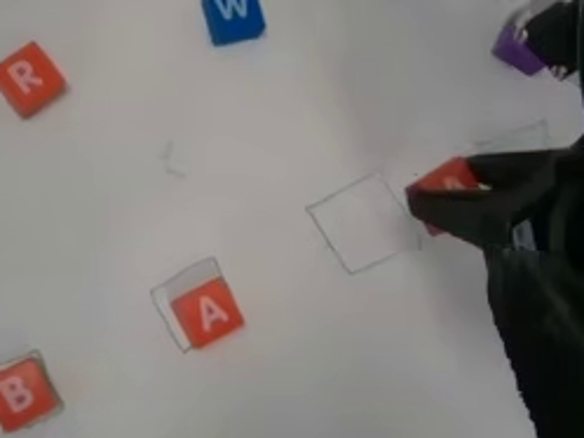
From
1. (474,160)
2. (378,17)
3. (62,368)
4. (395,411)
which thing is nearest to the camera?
(62,368)

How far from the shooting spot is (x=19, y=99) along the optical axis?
400 millimetres

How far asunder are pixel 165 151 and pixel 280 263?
0.093m

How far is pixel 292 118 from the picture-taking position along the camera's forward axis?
1.543 feet

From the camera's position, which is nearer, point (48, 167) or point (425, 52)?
point (48, 167)

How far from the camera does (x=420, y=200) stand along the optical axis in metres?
0.402

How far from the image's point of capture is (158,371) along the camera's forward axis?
40.8 centimetres

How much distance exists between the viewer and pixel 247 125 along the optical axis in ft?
1.506

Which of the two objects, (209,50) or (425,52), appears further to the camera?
(425,52)

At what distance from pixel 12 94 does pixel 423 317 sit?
270 millimetres

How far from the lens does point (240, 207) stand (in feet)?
1.464

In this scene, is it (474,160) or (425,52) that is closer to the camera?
(474,160)

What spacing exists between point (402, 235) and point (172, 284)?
14.5 cm

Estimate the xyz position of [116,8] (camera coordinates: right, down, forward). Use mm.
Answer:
(-104, -124, 447)

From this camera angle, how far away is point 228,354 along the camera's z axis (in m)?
0.424

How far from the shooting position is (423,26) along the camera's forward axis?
20.34 inches

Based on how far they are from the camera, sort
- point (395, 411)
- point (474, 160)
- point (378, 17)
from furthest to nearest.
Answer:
1. point (378, 17)
2. point (395, 411)
3. point (474, 160)

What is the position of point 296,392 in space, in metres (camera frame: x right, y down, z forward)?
(0.002, 0.099, 0.433)

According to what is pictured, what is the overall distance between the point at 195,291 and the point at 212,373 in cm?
4.8

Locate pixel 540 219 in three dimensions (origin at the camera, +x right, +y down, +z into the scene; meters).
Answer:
(0.095, 0.001, 0.323)

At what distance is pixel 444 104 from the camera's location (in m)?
0.509

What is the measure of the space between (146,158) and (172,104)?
0.120ft

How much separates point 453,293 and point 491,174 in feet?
0.331
